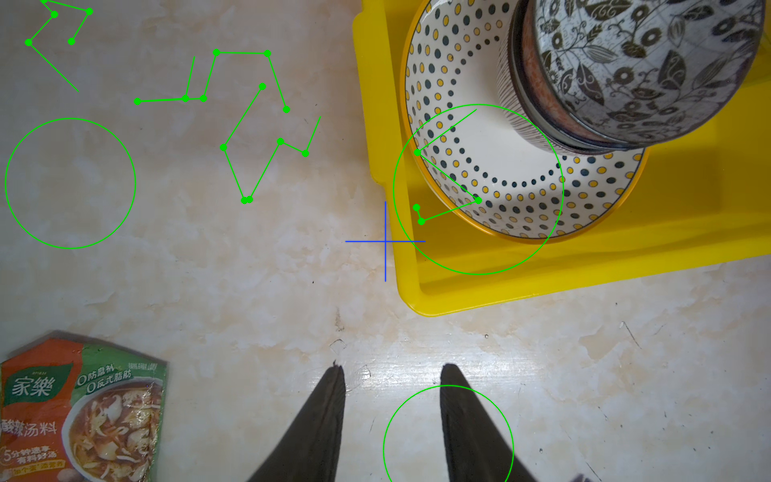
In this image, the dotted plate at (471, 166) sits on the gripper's right.
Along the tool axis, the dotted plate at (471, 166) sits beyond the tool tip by 0.156 m.
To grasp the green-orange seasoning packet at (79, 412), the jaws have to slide left.
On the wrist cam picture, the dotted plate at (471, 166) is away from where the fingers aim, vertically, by 0.032 m up.
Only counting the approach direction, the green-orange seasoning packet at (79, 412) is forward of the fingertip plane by 0.078 m.
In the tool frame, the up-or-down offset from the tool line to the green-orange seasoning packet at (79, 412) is 0.138 m down.
